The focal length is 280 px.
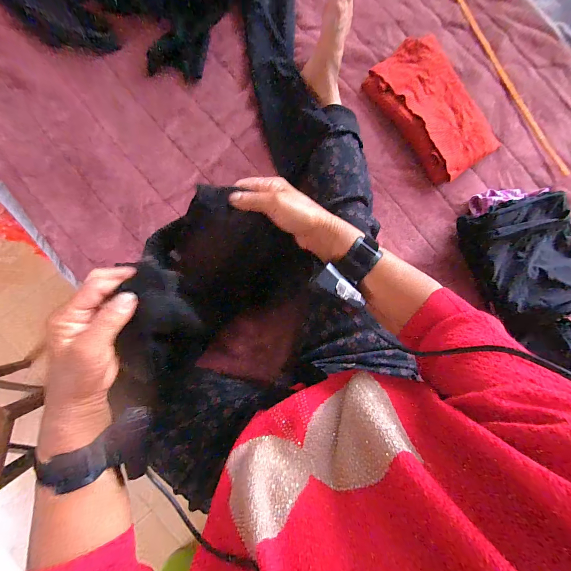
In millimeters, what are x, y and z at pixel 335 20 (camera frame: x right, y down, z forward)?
(96, -508, 535)

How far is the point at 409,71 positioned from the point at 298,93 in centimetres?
26.4

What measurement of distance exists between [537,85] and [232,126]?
2.510ft

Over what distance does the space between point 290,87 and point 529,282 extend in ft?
2.104

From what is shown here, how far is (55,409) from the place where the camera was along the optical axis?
0.826 ft

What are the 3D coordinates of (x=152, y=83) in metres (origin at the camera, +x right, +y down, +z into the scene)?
(-0.290, -0.443, 0.611)

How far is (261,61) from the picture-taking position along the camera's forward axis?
0.624m

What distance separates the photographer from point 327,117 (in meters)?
0.578

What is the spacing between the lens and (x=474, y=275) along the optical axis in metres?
0.617

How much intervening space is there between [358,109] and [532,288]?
533mm

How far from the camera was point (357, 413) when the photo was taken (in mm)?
291

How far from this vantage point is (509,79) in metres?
0.696

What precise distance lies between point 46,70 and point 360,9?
28.36 inches

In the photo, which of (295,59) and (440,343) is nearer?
(440,343)

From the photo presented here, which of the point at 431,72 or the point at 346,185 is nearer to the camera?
the point at 346,185

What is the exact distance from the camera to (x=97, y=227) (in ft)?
1.920

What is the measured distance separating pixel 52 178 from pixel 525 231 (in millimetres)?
980

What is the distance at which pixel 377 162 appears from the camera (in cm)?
64.5

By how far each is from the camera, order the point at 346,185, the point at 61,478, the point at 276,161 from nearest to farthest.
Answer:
the point at 61,478 < the point at 346,185 < the point at 276,161

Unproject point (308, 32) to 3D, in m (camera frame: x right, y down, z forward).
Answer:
(0.053, -0.580, 0.641)

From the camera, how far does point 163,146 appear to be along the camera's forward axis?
61.3 centimetres

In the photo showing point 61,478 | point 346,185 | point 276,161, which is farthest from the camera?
point 276,161

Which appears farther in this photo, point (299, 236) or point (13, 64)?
point (13, 64)
